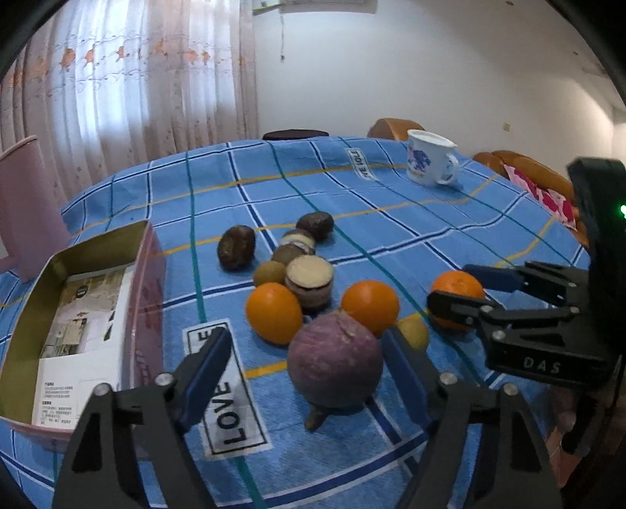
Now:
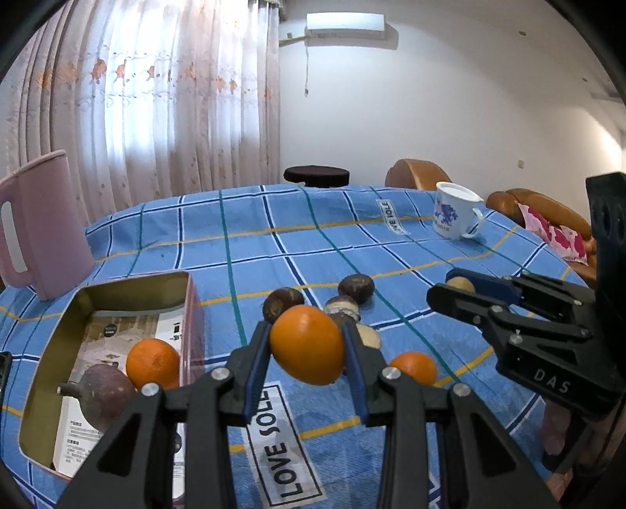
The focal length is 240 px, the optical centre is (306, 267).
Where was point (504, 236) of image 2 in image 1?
[483, 183]
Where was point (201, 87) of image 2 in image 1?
[172, 61]
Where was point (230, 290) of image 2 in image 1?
[190, 238]
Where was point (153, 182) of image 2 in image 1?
[129, 158]
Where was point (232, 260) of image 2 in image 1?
[195, 213]
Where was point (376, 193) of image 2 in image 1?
[345, 142]
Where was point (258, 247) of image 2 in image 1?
[222, 199]
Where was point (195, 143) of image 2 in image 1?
[169, 117]
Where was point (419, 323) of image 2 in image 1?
[384, 259]
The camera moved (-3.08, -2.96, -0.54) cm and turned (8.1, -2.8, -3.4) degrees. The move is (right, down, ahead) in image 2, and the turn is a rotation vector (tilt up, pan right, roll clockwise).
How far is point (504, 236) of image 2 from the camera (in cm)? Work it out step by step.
Match in image 1: (483, 183)
Lens distortion: too large to triangulate
Depth by eye ~ 36.7 cm
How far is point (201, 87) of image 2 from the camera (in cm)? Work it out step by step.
Match in image 1: (172, 61)
Lens distortion: too large to triangulate
Depth by eye ~ 105.8 cm
